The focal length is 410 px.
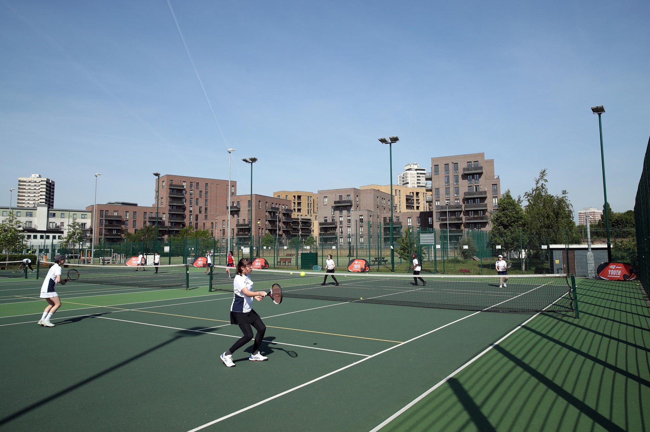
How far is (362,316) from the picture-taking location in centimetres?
1215

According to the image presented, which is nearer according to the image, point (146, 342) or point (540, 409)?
point (540, 409)

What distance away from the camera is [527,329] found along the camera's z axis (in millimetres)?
10133

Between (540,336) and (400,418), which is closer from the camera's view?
(400,418)

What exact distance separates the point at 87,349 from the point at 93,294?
12.0 metres

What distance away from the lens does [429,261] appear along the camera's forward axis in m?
37.6

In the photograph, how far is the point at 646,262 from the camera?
1504 cm

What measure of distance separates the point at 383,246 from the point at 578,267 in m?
17.0

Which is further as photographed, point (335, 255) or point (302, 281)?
point (335, 255)

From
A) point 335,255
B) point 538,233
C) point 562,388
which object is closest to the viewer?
point 562,388

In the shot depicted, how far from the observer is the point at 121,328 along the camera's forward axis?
34.1ft

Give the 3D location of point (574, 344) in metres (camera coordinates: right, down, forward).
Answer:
(5.29, 2.72, 8.60)

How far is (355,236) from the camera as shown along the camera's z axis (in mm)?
35531

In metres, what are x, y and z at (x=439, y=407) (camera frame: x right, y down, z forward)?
(1.50, 2.50, 5.30)

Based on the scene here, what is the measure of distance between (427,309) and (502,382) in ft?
24.8

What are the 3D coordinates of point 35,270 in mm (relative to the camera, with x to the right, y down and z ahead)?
(-27162, 5100, 38094)

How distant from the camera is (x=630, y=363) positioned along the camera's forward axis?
280 inches

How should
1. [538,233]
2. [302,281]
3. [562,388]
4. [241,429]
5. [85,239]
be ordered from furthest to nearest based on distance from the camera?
[85,239]
[538,233]
[302,281]
[562,388]
[241,429]

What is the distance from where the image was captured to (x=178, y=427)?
471 centimetres

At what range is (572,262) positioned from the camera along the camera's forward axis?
26.1m

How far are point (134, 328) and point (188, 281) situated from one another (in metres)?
10.3

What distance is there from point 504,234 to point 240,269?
31305 millimetres

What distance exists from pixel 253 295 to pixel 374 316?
6095 millimetres
